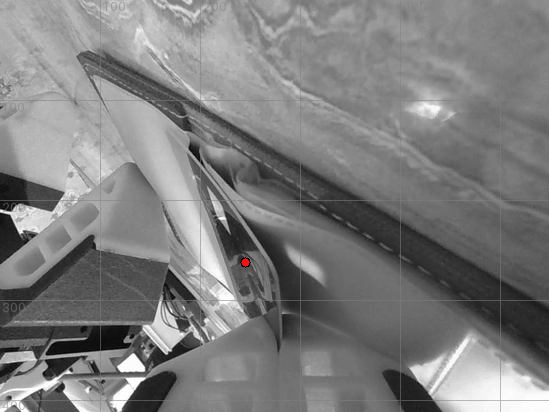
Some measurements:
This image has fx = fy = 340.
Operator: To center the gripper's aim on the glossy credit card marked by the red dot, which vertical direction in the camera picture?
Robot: up
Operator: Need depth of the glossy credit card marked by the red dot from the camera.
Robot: 3.8 inches
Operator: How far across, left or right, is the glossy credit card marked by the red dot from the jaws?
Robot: left 0.4 inches
